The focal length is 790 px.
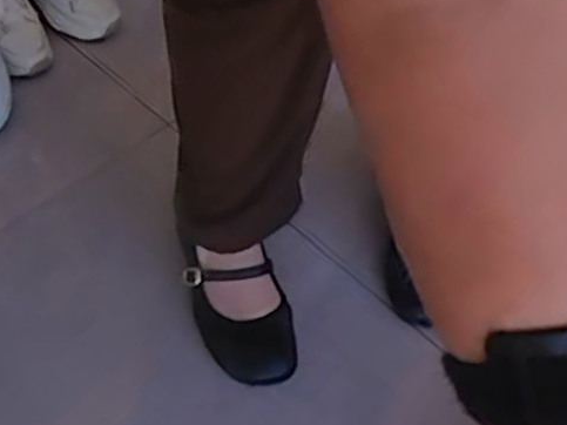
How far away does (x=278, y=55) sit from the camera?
0.67 m

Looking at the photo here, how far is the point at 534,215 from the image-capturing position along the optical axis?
0.23 meters

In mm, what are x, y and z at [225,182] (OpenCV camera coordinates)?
(-55, -28, 752)

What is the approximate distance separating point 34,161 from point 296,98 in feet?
1.35

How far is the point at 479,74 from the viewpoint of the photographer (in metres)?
0.23

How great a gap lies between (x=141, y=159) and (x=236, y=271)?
204 mm

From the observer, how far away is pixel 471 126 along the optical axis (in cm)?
22.7

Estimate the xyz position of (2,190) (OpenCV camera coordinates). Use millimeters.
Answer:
(-345, -28, 938)

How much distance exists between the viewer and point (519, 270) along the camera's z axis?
229 mm

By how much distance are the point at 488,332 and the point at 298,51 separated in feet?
1.55

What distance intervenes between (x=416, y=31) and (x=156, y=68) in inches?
34.09

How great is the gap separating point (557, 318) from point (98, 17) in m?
0.94

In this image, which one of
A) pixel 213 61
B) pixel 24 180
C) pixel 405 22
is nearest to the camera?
pixel 405 22

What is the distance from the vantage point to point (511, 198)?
0.23 metres

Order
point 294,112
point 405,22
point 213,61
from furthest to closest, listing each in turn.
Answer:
point 294,112, point 213,61, point 405,22

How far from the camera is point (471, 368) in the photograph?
247 millimetres

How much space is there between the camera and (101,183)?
0.93 metres

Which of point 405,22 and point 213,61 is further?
point 213,61

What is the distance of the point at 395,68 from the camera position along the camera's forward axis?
22.8 cm

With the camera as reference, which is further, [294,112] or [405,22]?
[294,112]

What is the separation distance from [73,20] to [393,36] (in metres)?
0.91

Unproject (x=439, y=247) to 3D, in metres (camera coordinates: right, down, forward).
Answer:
(0.042, 0.010, 0.233)
